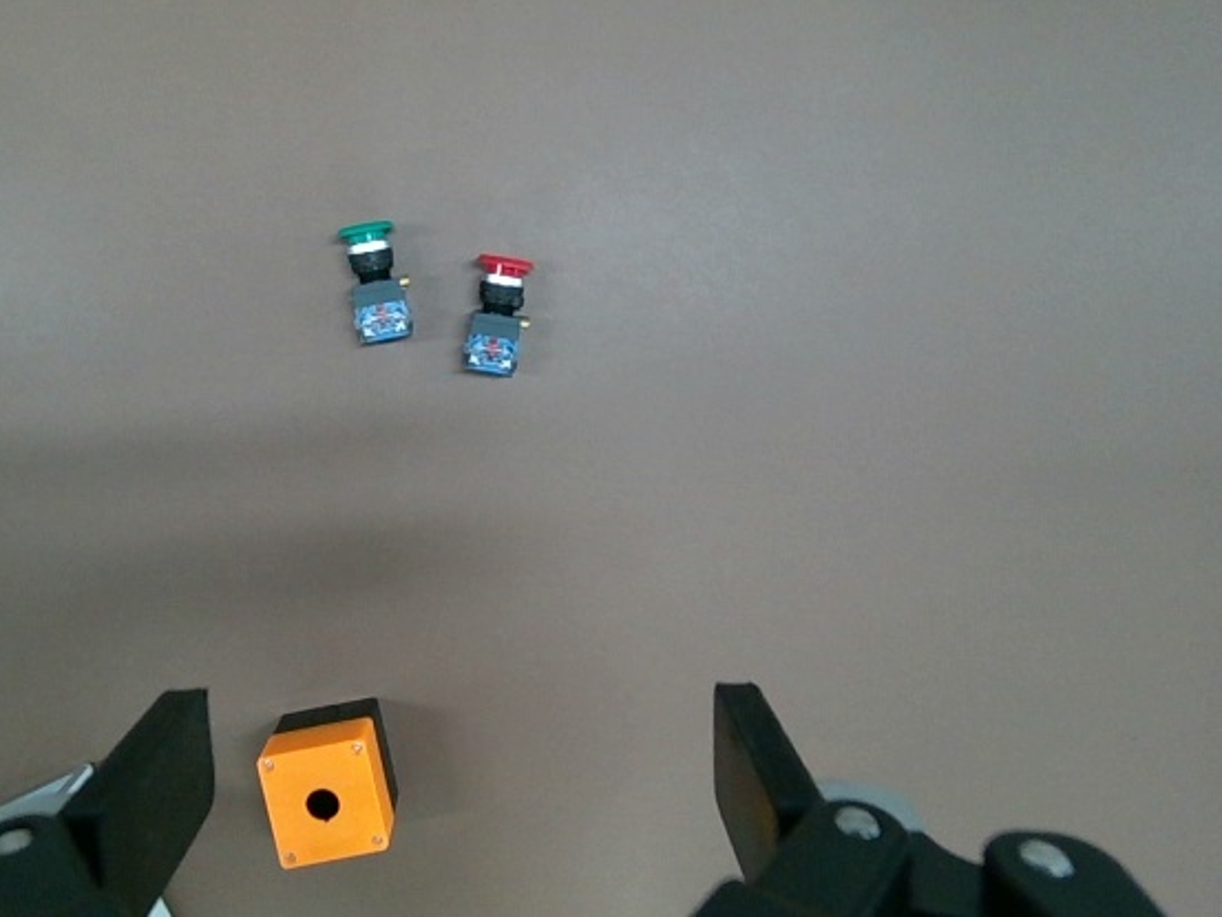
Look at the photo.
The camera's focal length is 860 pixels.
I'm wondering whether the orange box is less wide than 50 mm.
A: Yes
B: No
B: No
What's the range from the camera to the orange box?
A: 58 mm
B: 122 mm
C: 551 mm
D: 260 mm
C: 551 mm
